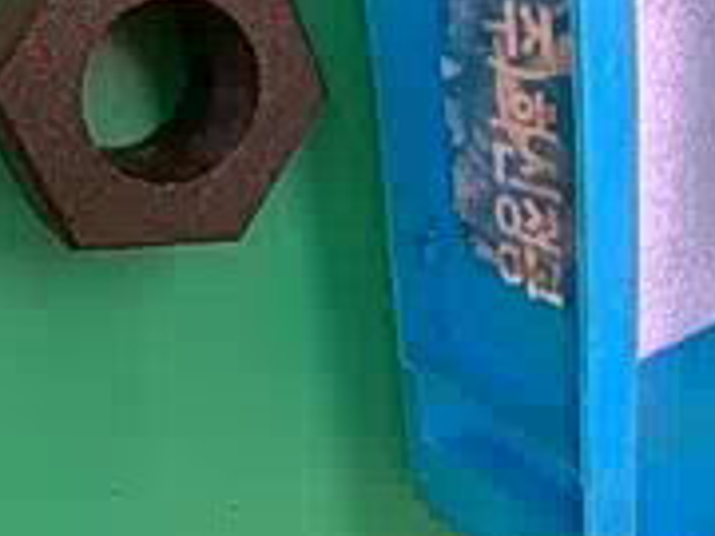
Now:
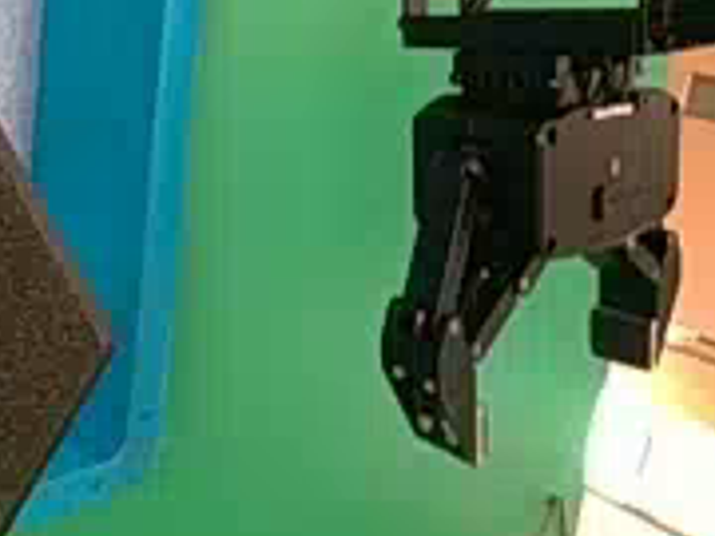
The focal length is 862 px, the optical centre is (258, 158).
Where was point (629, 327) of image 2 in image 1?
out of view
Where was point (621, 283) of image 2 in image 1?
out of view
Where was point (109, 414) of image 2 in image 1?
out of view
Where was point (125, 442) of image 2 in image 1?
out of view
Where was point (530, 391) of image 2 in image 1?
out of view
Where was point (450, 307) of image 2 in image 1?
out of view
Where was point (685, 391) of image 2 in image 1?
out of view
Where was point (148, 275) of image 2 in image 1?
out of view
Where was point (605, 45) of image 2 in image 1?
out of view
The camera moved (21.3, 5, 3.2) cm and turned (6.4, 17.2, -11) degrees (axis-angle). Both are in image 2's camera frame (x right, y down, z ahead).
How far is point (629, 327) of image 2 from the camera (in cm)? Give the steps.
Match in image 1: out of view, so can't triangulate
Depth ≈ 34.5 cm
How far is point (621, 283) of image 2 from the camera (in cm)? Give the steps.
Match in image 1: out of view, so can't triangulate
Depth ≈ 34.5 cm
